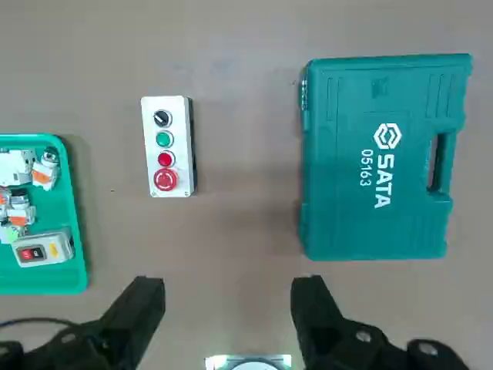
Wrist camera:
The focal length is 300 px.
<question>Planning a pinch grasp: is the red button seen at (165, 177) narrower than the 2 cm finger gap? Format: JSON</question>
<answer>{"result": false}</answer>
